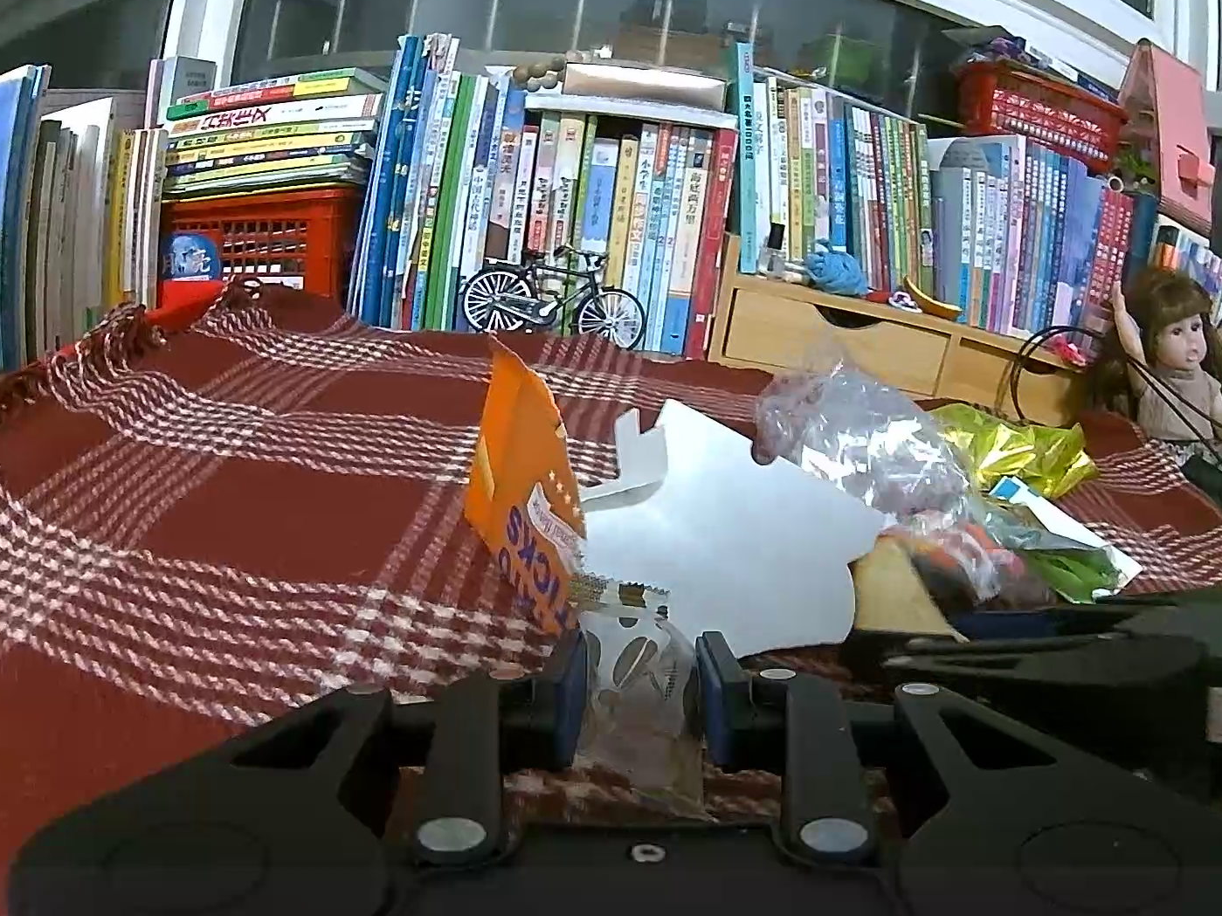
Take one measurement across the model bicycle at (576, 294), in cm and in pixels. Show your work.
True size ≈ 16.8 cm
Opposite edges: (468, 282), (638, 301)
Size in the image = √((638 - 468)² + (301 - 282)²) = 171 px
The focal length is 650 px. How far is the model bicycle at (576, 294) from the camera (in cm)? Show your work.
Distance = focal length × true size / size in the image = 650 × 16.8 / 171 = 63.9 cm
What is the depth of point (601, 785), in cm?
16.4
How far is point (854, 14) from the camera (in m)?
0.699
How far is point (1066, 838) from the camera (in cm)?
5.1
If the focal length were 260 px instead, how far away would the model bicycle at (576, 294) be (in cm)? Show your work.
Distance = focal length × true size / size in the image = 260 × 16.8 / 171 = 25.5 cm
